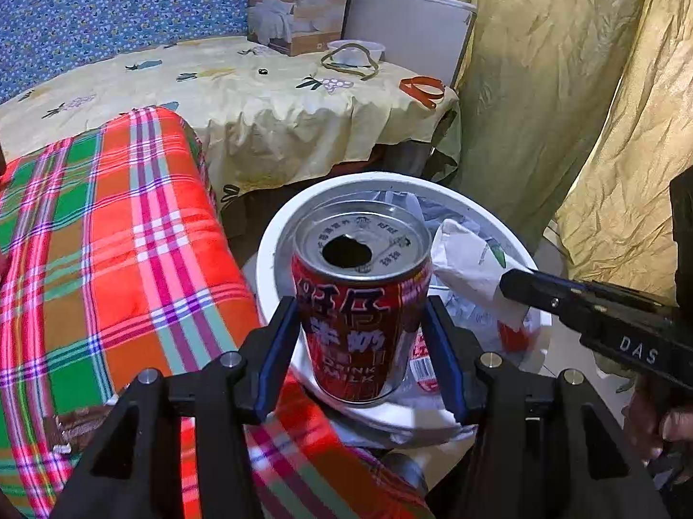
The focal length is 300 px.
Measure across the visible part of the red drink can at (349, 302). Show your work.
Actual size: about 4.3 cm
Endpoints: (298, 302), (425, 302)
Size in the image = 425 - 298 = 127 px
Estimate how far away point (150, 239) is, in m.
0.182
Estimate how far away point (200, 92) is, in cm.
58.9
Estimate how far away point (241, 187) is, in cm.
61.0
